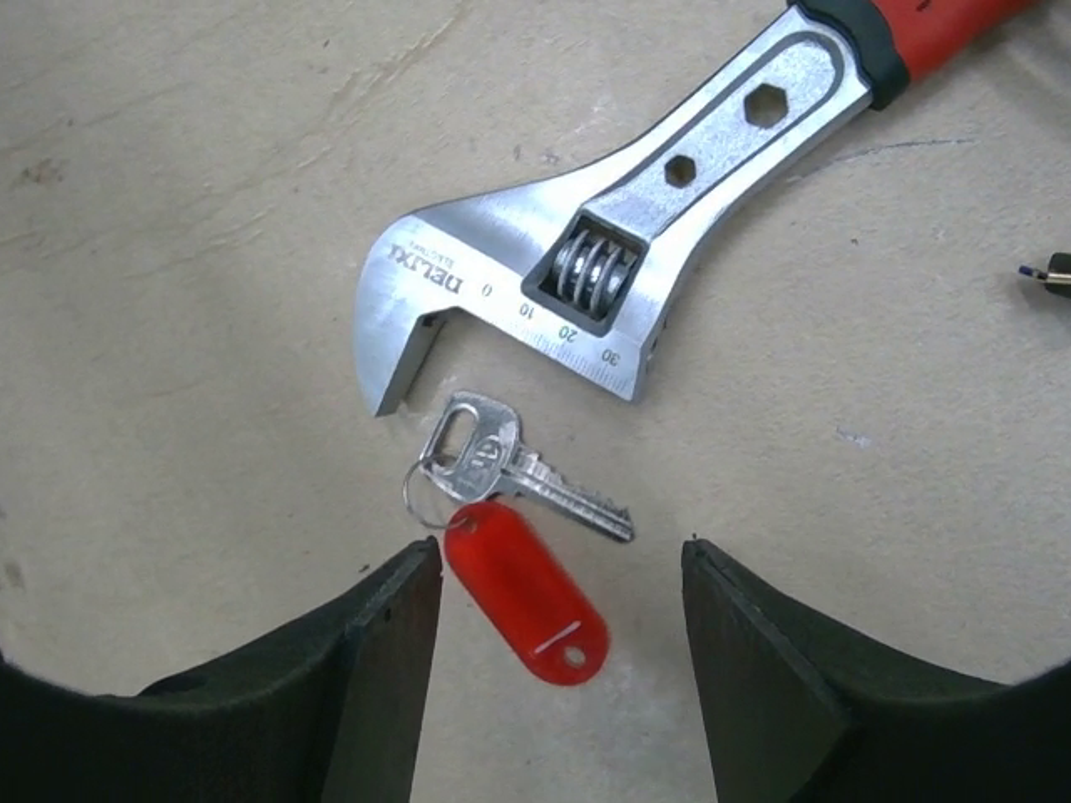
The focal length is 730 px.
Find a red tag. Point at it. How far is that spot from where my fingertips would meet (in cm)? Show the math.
Where the fingertips would meet: pixel (561, 540), depth ≈ 14.8 cm
Red tag: pixel (544, 618), depth ≈ 16.5 cm
Forward = object depth - fingertip depth = 16.5 - 14.8 = 1.7 cm
Right of the fingertips ≈ -0.4 cm
Down from the fingertips ≈ 2.1 cm
Straight-line distance = √(forward² + right² + down²) = √(1.7² + (-0.4)² + 2.1²) = 2.7 cm
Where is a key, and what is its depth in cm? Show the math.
Pixel: (496, 467)
Edges: (434, 429), (633, 528)
Span in pixels = √((633 - 434)² + (528 - 429)²) = 222 px
Real span ≈ 5.3 cm
Distance from the camera = focal length × real span / span in pixels = 730 × 5.3 / 222 = 17.4 cm
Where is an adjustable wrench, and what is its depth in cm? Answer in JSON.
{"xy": [554, 255], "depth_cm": 15.3}
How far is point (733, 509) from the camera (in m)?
0.16
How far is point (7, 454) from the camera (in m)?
0.21
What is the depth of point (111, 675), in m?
0.20
